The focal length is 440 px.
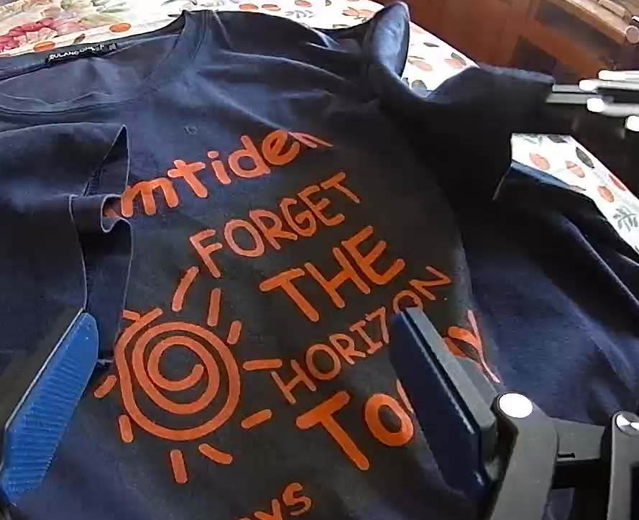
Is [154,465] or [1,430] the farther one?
[154,465]

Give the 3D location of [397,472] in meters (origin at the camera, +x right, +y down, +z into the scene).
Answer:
(0.033, 0.082, 0.157)

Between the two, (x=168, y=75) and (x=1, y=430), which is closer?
(x=1, y=430)

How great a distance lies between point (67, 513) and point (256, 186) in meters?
0.185

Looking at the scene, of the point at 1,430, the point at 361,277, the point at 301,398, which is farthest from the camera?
the point at 361,277

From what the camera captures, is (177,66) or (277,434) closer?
(277,434)

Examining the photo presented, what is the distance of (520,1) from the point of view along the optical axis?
1.117 metres

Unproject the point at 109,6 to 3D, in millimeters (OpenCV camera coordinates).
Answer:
(-528, -652, 921)

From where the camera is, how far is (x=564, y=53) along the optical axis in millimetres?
1105

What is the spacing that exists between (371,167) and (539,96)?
11.3cm

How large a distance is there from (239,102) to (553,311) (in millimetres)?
236

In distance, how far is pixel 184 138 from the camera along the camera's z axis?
252 millimetres

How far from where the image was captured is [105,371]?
159mm

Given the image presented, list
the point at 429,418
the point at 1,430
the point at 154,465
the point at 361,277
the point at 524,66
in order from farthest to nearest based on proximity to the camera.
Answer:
the point at 524,66, the point at 361,277, the point at 154,465, the point at 429,418, the point at 1,430

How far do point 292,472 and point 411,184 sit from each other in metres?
0.162

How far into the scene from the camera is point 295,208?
0.232 m

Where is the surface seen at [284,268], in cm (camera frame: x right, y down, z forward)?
(-1.6, 0.4, 20.6)

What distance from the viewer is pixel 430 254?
216mm

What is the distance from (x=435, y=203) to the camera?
235 mm

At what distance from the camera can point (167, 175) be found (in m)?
0.231

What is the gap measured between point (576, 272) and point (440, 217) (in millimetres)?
92

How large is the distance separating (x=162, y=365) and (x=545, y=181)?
0.232 m

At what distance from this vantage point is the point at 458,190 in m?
0.243
